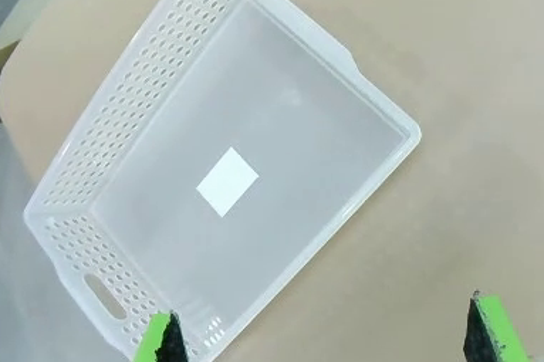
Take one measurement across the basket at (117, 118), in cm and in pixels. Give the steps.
Physical span ~ 21.3 cm
Edges: (104, 80), (303, 266)
Apparent span = sqrt((303 - 104)**2 + (266 - 80)**2) = 272 px
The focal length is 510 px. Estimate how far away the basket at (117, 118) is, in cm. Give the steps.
Depth = focal length * physical span / apparent span = 510 * 21.3 / 272 = 39.9 cm
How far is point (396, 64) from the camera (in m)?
0.383
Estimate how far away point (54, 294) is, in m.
1.599
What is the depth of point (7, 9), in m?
1.692
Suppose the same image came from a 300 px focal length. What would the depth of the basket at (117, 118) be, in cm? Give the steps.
Depth = focal length * physical span / apparent span = 300 * 21.3 / 272 = 23.5 cm
